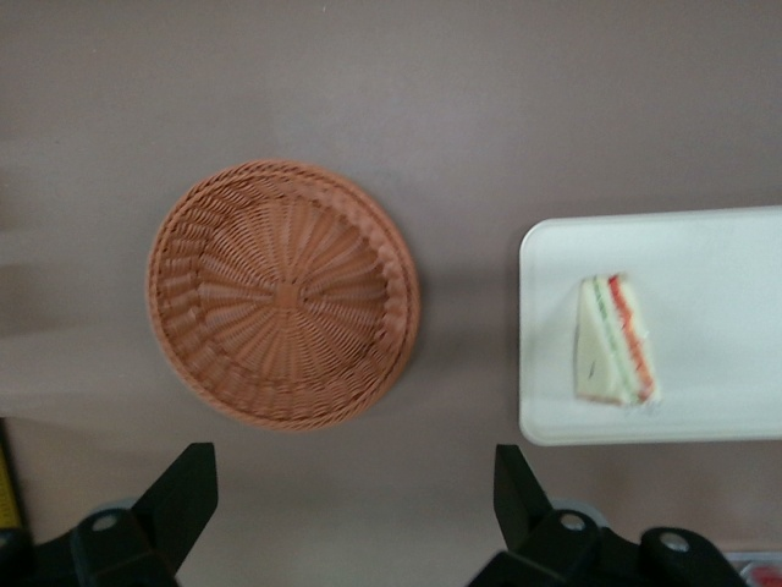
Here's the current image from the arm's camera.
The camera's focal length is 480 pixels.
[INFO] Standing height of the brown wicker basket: 6 centimeters
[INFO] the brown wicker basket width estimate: 29 centimeters
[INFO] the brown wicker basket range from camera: 53 centimeters
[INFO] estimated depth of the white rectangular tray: 52 centimeters
